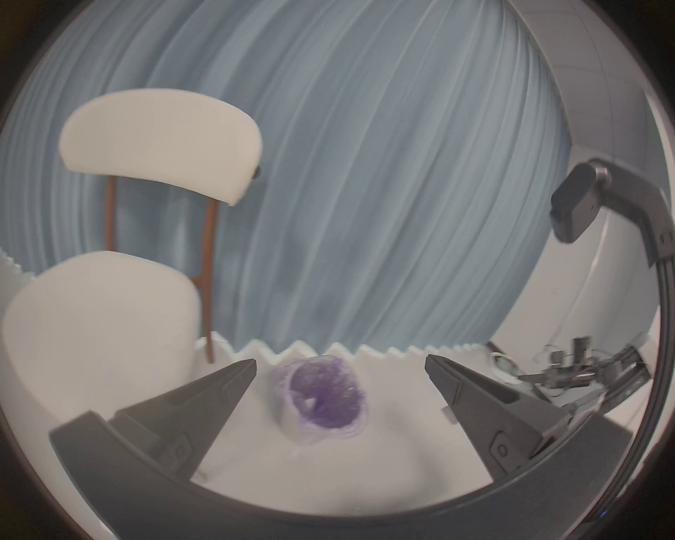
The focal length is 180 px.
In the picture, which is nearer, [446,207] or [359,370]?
[446,207]

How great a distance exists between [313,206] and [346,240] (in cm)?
19.2

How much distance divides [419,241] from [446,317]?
0.656m

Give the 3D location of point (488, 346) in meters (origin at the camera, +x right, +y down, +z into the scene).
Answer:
(1.719, 0.867, 1.611)

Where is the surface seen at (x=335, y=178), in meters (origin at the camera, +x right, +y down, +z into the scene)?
(-0.007, -0.253, 0.465)

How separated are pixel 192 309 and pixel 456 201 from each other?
37.51 inches

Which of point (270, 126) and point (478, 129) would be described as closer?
point (270, 126)

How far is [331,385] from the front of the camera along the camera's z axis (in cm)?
50.4

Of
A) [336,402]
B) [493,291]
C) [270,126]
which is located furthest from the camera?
[493,291]

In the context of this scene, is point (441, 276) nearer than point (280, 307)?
No

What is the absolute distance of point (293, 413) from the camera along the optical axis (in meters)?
0.364

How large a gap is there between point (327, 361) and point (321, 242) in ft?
1.206

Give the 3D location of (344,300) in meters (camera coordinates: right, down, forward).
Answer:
(0.024, 0.113, 0.684)

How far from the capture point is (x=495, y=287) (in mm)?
1117

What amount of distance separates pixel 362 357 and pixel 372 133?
3.290 feet

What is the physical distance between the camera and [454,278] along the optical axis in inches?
34.65

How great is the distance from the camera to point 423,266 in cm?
78.5

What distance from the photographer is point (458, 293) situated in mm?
962

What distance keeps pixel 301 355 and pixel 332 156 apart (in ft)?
2.680

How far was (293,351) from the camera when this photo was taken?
2.612ft

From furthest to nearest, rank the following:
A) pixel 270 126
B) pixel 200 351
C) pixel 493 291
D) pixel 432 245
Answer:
1. pixel 493 291
2. pixel 432 245
3. pixel 200 351
4. pixel 270 126

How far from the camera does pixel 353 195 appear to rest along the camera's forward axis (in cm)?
56.5

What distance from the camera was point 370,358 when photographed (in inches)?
36.91
